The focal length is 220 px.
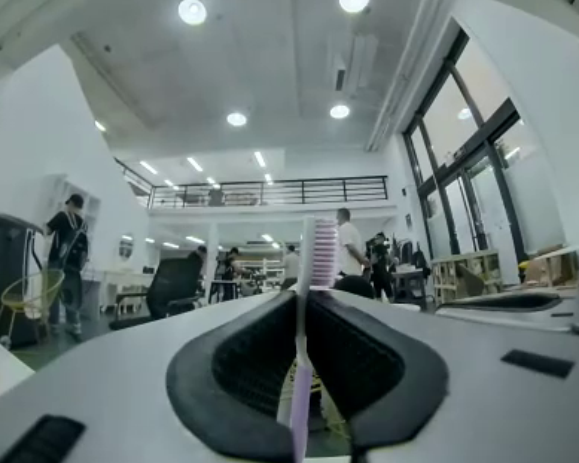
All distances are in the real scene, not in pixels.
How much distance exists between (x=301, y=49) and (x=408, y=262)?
5.352 m

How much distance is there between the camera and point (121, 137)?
19.973 feet

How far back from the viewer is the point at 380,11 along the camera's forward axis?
265.2cm

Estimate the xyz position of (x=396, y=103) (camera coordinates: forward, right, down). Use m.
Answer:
(4.359, 2.555, -2.936)

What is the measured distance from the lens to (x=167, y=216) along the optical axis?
5.688m

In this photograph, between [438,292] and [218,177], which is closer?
[438,292]

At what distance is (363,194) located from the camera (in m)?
6.104

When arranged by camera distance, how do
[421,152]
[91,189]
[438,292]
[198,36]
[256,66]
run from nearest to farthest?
[438,292], [91,189], [198,36], [256,66], [421,152]

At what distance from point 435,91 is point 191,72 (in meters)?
5.604

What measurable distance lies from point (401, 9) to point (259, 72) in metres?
3.324

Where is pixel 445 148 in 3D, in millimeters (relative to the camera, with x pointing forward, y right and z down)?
(3767, 3219, -1581)

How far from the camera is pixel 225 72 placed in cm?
424.3

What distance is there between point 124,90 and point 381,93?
22.261 ft

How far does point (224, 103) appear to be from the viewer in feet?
16.966

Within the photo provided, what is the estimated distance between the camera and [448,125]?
3.530 meters

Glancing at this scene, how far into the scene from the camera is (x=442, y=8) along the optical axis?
2.037 metres

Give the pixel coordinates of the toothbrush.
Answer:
(302,352)

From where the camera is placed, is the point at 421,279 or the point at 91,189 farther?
the point at 421,279
